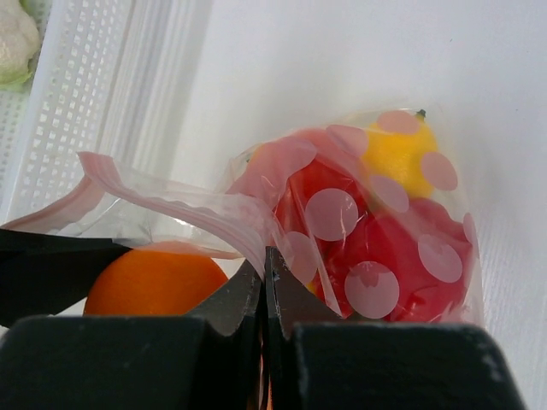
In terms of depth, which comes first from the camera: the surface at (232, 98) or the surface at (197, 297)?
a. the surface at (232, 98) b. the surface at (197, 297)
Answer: b.
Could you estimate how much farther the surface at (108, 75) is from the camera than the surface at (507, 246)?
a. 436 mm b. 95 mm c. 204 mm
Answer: b.
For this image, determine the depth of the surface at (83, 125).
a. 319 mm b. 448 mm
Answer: a.
